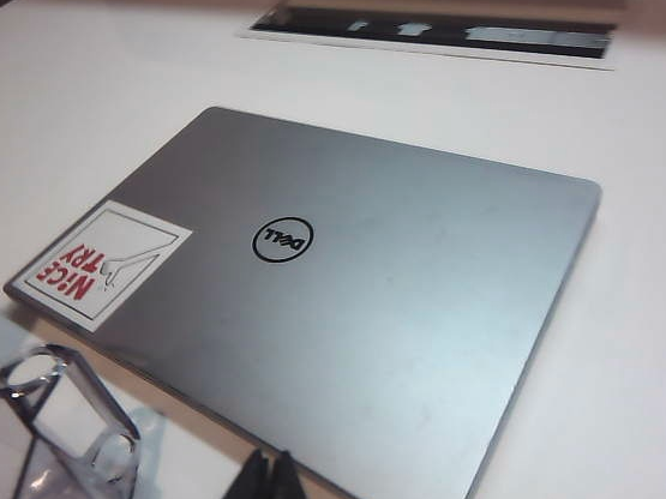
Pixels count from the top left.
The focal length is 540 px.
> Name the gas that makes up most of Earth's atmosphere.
Nitrogen
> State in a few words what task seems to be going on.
Possibly approaching the laptop to handle or inspect it
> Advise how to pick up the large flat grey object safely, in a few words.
Grip it firmly by the edges, keeping it level
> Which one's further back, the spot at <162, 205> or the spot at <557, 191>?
The spot at <162, 205>.
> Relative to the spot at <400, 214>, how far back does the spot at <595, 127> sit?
2.1 inches.
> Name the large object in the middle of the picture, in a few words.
A closed Dell laptop
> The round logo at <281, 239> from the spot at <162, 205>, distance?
4.1 inches.
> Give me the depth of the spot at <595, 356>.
10.9 inches.
